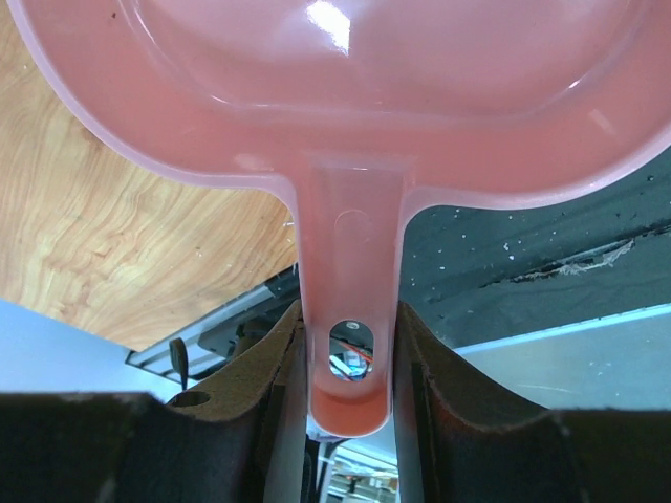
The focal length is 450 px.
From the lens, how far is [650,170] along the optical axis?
0.146 metres

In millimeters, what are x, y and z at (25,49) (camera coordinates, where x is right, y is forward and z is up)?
(-114, 172, 74)

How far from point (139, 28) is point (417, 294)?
181 millimetres

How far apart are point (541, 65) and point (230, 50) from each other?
78 millimetres

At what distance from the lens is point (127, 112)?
0.110 meters

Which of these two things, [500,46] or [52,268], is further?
[52,268]

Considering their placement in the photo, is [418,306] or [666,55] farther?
[418,306]

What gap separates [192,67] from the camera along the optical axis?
0.121 m

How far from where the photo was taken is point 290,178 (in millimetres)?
107

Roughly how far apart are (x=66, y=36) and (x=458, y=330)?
0.232m

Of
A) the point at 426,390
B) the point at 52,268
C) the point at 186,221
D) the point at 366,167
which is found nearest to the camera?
the point at 426,390

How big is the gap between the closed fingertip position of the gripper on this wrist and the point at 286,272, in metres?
0.126

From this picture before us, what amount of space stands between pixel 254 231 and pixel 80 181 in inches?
3.67

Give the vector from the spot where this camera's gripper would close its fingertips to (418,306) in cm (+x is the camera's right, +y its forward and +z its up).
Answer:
(4.2, 10.6, -1.2)

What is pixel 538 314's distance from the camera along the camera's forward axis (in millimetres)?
233

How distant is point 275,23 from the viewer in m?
0.115

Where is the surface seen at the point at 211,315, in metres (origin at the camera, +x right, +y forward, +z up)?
(-0.096, 0.356, -0.050)

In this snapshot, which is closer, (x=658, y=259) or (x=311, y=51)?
(x=311, y=51)

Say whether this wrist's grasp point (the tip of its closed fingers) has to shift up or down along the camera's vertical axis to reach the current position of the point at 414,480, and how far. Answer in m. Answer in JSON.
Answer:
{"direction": "down", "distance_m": 0.022}

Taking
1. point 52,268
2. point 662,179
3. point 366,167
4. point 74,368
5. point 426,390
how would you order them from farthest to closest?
point 74,368, point 52,268, point 662,179, point 366,167, point 426,390

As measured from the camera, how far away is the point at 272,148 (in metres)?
0.114

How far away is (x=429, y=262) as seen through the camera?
22.3 cm

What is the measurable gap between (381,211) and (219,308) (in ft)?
0.851

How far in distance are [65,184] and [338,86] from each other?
192 mm

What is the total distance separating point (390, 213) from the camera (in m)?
0.109

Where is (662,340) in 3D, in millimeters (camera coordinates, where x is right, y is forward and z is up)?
(172, 228, -47)

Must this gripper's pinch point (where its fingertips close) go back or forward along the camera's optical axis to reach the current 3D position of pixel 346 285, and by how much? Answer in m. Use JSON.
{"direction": "back", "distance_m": 0.032}
